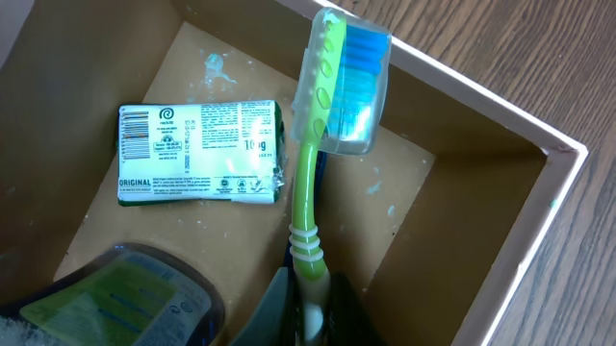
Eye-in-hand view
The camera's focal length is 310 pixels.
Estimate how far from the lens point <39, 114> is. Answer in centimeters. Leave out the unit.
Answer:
12.3
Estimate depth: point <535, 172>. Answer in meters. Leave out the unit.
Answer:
0.111
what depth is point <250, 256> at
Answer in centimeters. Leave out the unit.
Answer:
20.1
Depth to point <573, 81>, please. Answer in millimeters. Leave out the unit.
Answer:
207
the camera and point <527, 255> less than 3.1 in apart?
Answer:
No.
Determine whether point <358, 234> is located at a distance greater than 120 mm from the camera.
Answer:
Yes.
